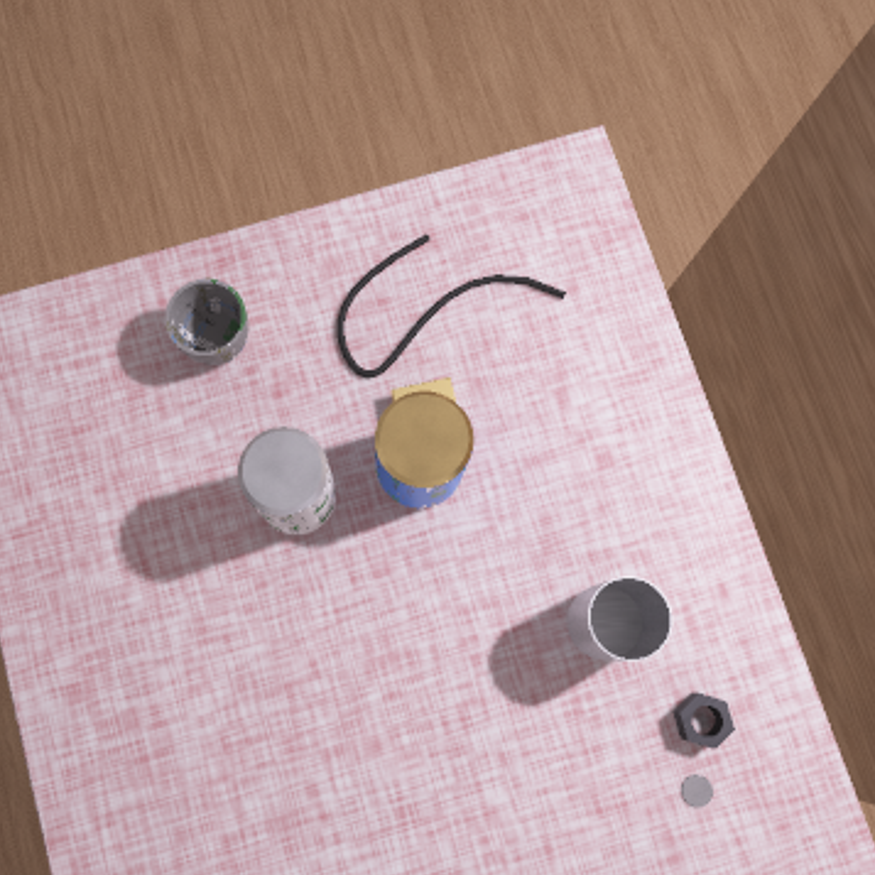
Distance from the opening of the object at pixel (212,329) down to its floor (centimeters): 5.1 cm
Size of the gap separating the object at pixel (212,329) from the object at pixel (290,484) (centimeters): 9.2 cm
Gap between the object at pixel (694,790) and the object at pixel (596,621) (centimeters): 10.6 cm
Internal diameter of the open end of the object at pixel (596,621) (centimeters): 5.9 cm
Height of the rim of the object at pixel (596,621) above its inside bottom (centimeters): 8.2 cm
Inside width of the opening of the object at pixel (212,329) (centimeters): 6.0 cm
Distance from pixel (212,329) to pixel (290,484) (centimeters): 21.5 cm
